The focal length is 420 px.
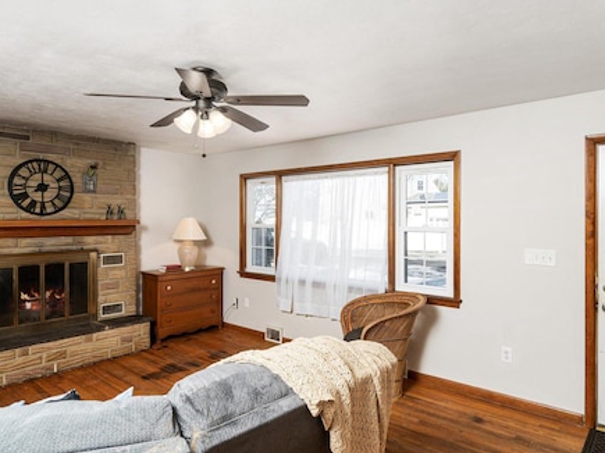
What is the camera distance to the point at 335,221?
4.32 meters

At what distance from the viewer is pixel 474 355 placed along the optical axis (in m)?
3.44

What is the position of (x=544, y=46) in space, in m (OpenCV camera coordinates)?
(1.26, -0.94, 2.13)

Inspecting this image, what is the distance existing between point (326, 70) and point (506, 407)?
9.38ft

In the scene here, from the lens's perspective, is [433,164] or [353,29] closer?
[353,29]

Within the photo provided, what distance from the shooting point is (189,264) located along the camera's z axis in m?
5.25

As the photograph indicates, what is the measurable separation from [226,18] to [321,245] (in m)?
2.88

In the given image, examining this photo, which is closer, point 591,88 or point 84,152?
point 591,88

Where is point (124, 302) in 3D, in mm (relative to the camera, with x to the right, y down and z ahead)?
(-2056, 872, 4866)

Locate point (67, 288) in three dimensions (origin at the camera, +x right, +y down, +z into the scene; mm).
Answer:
(-2451, 642, 4396)

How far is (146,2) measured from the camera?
1732 millimetres

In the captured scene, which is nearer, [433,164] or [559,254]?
[559,254]

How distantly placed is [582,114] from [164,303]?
4351mm

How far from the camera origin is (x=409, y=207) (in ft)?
12.8

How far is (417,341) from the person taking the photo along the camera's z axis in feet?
12.3

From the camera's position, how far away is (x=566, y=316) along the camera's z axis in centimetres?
300

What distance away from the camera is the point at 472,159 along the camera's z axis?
342 cm

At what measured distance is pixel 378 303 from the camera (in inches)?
148

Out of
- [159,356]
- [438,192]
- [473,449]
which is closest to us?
[473,449]

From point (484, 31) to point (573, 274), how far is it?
195cm

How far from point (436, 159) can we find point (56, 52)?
2.88 metres

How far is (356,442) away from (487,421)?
1923mm

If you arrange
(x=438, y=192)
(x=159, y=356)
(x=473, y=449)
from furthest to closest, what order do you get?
(x=159, y=356) → (x=438, y=192) → (x=473, y=449)
